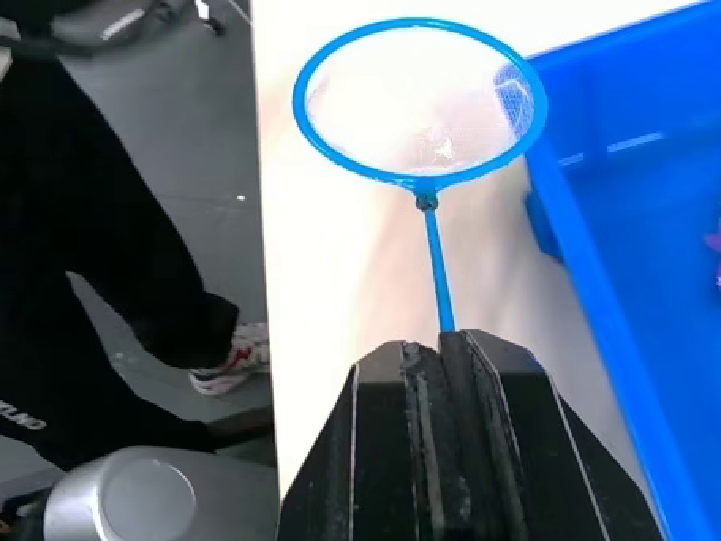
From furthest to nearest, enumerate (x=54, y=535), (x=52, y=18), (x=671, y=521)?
(x=54, y=535) → (x=52, y=18) → (x=671, y=521)

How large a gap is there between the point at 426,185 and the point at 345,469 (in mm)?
115

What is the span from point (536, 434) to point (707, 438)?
6.93 inches

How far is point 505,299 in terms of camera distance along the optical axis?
26.9 cm

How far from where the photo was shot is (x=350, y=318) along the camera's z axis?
30.6 centimetres

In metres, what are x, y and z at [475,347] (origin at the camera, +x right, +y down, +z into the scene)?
(0.015, 0.010, 0.081)

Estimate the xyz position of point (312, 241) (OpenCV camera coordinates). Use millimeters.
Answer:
(-26, -16, 349)

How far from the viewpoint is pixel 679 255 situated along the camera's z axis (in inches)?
9.61

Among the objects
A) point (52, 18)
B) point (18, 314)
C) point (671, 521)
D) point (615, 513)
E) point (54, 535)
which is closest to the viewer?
point (615, 513)

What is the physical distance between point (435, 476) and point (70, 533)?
1.221 ft

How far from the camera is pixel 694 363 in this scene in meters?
0.218

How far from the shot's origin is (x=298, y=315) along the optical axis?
12.70 inches

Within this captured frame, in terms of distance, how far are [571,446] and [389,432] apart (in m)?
0.019

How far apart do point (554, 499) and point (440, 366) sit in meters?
0.024

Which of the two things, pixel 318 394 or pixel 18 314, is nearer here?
pixel 318 394

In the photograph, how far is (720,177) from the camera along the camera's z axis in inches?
10.15

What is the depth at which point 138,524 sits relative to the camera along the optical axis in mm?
370

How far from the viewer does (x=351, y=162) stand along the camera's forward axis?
170mm

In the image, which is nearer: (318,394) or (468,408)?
(468,408)

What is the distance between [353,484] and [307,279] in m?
0.276

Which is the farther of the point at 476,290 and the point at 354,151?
the point at 476,290

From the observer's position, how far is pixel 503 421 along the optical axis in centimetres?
6.6

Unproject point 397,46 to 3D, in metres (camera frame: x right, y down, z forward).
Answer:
(0.011, -0.068, 0.190)
